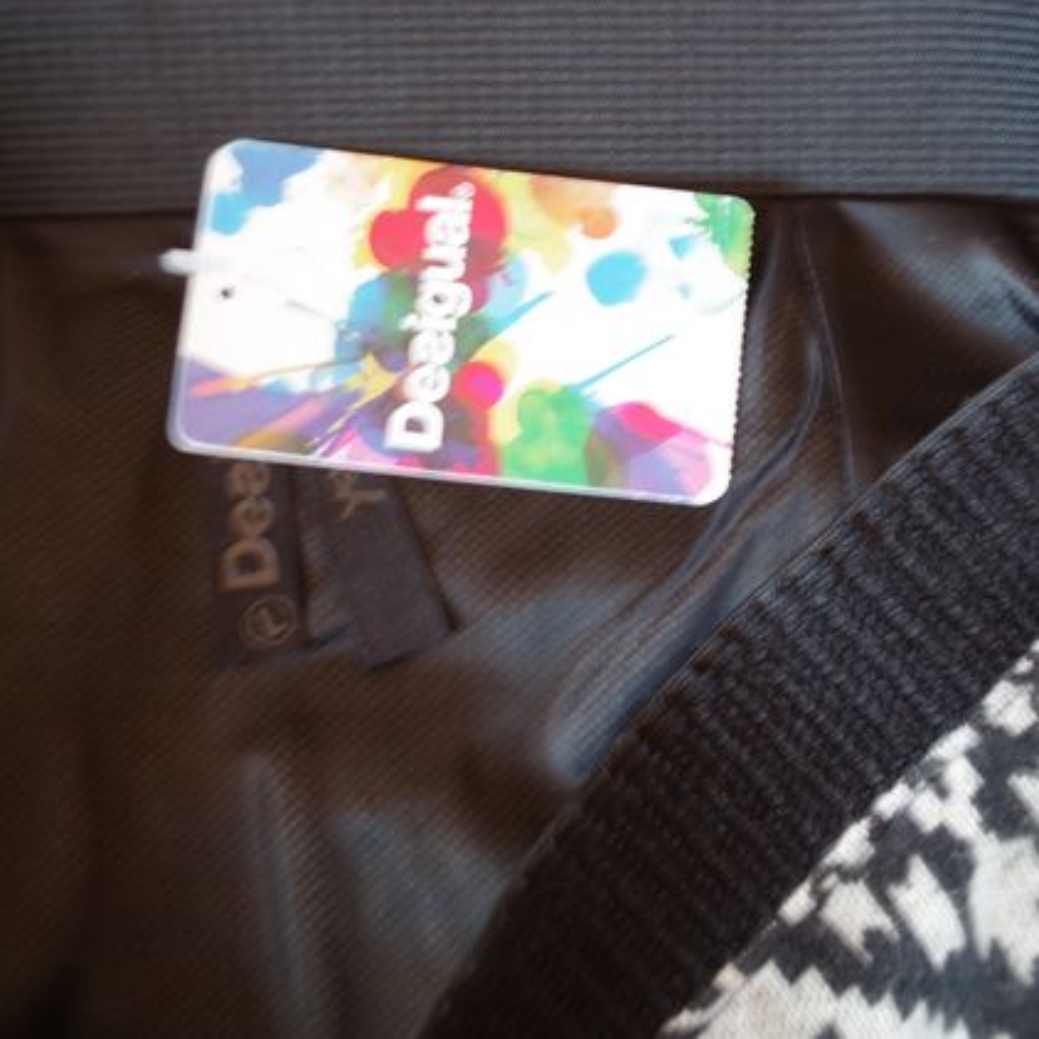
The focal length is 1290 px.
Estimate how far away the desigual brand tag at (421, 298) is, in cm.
22.7
